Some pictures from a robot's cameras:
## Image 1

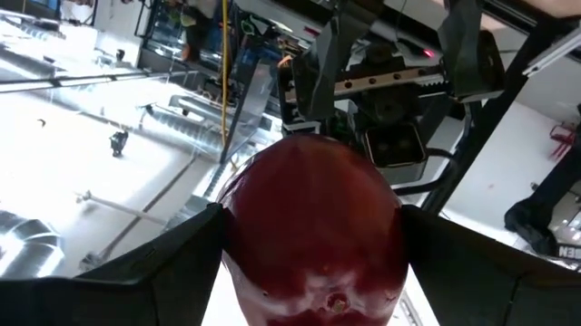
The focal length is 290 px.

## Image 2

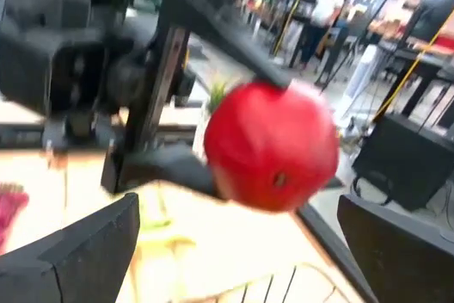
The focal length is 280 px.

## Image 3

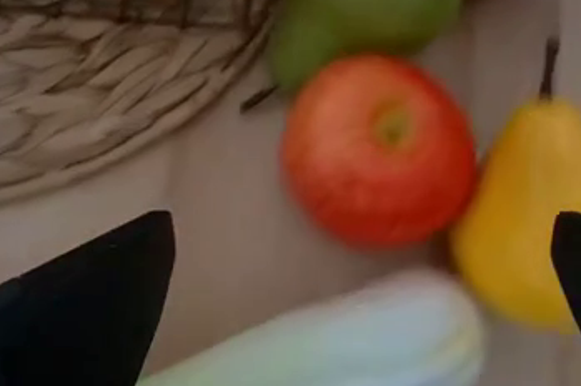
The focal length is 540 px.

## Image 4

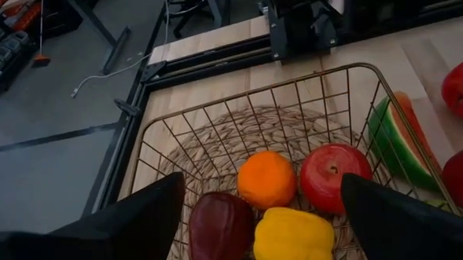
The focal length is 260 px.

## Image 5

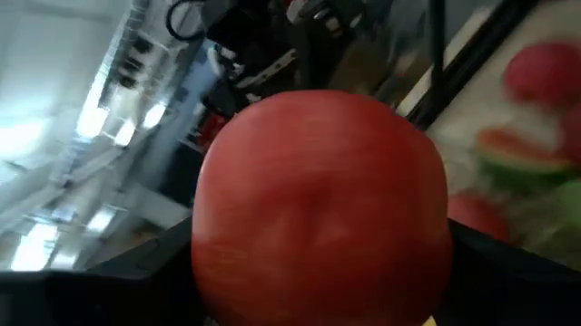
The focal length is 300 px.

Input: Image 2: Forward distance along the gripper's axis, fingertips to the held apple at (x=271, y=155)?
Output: I'd say 3.6 cm.
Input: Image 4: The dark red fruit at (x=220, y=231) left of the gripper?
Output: yes
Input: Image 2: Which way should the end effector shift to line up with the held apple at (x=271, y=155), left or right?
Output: Right, judging by the image.
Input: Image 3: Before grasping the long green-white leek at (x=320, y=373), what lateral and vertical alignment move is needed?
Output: Translate 1.1 cm left and 8.1 cm down.
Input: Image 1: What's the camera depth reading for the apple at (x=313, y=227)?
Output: Roughly 8.9 cm.
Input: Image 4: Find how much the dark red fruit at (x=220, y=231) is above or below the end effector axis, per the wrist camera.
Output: Target offset 13.3 cm down.
